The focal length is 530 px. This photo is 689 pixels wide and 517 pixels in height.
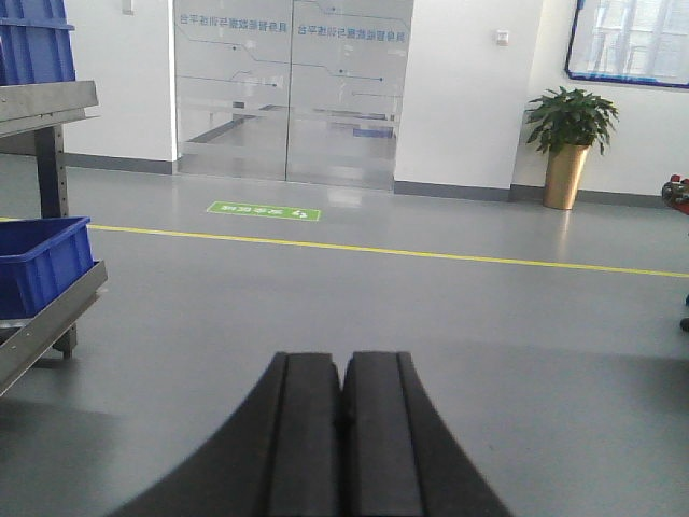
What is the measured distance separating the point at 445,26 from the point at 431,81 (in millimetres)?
394

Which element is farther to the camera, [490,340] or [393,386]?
[490,340]

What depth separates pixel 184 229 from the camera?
9.854ft

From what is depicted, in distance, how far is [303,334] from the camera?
198.2 centimetres

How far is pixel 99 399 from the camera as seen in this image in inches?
60.40

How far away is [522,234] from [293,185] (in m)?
1.795

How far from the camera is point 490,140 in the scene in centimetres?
411.9

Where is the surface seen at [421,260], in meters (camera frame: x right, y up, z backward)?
(0.459, -0.137, -2.837)

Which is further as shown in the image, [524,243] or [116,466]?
[524,243]

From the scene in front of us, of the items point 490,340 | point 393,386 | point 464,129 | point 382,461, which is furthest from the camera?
point 464,129

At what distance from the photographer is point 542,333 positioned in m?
2.140

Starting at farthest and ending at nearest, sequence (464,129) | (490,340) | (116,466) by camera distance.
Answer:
(464,129)
(490,340)
(116,466)

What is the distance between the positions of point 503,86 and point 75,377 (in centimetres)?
351.1

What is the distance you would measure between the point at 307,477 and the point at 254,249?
2.751 meters

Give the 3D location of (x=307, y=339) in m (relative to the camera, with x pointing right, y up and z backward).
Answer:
(-0.107, -0.388, -1.940)

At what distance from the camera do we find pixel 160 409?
1513 mm

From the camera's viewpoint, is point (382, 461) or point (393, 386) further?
point (393, 386)

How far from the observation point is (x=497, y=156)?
13.617 feet

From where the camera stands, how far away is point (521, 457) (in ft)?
4.742

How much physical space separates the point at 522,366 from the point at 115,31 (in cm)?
369.6

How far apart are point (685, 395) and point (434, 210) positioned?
87.68 inches

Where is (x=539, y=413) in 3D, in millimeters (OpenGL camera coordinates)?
(628, -551, -1639)

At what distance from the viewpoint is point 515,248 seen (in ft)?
10.367
